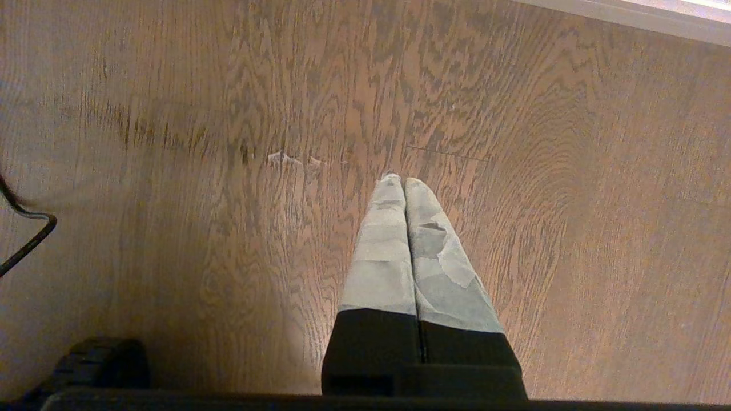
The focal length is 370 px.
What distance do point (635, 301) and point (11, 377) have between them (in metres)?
1.038

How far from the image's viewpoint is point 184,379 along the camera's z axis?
0.602 meters

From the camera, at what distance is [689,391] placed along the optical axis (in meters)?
0.647

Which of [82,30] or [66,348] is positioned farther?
[66,348]

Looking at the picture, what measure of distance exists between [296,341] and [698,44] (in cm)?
77.3

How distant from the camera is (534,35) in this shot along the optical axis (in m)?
0.533

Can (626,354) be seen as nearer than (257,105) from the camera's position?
No

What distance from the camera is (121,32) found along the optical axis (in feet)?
1.672

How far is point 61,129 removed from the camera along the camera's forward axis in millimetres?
528

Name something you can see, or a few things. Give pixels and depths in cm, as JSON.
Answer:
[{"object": "wood floor", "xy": [172, 172], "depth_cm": 54.5}]

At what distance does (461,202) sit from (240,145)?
347 millimetres

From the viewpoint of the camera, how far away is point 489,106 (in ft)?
1.798

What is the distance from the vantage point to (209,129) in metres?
0.537

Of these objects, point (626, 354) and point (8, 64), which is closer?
point (8, 64)

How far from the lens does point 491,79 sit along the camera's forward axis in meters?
0.541

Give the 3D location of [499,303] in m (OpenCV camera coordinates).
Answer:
(0.218, 0.159, 0.603)

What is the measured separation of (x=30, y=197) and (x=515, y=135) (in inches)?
29.08

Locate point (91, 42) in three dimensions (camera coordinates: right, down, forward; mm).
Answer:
(-391, -234, 510)
